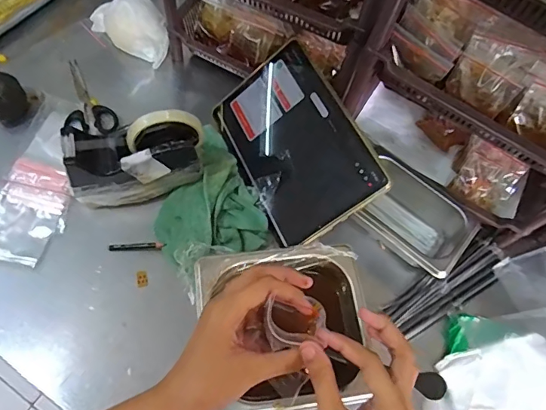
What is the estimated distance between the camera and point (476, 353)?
0.530 metres

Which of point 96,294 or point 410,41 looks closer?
point 410,41

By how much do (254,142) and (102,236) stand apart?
239 mm

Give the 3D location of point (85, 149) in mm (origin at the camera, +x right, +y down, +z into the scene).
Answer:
(-216, -64, 506)

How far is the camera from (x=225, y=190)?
57.6 cm

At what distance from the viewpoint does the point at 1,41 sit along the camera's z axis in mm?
693

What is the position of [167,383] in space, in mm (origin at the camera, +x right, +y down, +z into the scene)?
(-77, 130, 321)

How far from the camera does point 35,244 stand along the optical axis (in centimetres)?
55.5

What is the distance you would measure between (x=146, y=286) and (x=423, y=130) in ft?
1.540

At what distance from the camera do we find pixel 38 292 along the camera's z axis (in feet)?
1.775

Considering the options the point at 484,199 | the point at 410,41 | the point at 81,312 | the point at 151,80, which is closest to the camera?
the point at 410,41

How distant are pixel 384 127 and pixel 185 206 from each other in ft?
1.063

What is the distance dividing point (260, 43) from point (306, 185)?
238mm

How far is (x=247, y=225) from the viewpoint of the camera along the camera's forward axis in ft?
1.880

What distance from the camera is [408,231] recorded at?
621 millimetres

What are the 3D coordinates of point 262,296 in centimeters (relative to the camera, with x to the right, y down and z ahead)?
(-0.8, 7.0, 33.4)

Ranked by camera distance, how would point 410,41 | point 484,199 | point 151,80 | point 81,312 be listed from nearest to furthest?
point 410,41, point 81,312, point 484,199, point 151,80

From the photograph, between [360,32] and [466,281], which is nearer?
[360,32]

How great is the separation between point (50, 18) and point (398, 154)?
60.7 cm

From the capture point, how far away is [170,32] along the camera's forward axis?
2.130ft

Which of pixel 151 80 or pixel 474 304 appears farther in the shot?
pixel 151 80

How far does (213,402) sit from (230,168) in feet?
1.100

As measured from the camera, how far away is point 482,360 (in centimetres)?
51.9
